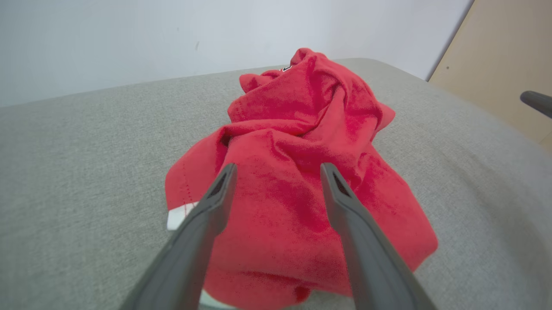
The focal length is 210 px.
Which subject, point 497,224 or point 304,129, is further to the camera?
point 497,224

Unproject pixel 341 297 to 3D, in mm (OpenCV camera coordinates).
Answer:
(39, 86, 121)

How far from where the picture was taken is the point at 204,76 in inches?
12.27

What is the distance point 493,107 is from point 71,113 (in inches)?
50.63

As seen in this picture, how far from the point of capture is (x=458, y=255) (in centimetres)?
15.4

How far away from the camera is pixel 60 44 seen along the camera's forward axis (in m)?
0.311

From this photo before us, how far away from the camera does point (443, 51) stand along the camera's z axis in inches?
41.37

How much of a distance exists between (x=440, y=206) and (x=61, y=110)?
383 millimetres

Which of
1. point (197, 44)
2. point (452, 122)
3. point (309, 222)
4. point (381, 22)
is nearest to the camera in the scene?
point (309, 222)

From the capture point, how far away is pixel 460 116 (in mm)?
352

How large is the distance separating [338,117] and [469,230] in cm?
15.9

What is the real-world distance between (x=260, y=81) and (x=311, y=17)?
47.8 cm

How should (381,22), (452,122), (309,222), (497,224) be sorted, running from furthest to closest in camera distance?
(381,22), (452,122), (497,224), (309,222)

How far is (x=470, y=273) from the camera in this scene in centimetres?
14.7

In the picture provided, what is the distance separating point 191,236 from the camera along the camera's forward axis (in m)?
0.065

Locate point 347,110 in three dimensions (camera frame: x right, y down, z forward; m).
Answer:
(0.052, -0.028, 0.152)

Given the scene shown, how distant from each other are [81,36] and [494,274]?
1.890 ft

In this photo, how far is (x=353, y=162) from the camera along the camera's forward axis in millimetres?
122

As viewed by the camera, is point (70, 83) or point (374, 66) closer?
point (70, 83)

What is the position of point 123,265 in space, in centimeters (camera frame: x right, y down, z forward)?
(-8.0, 6.2, 11.0)

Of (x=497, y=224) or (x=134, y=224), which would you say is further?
(x=497, y=224)

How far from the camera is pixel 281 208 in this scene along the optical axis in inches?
4.52

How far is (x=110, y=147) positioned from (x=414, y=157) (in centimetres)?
29.3
